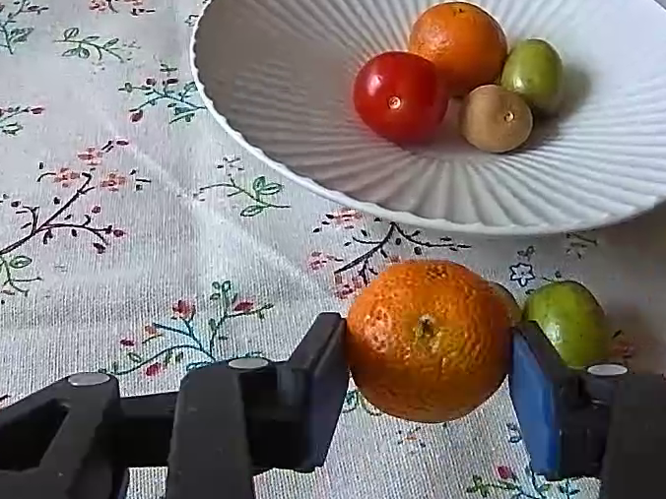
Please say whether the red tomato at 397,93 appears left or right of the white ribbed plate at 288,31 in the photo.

right

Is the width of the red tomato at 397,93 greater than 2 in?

nope

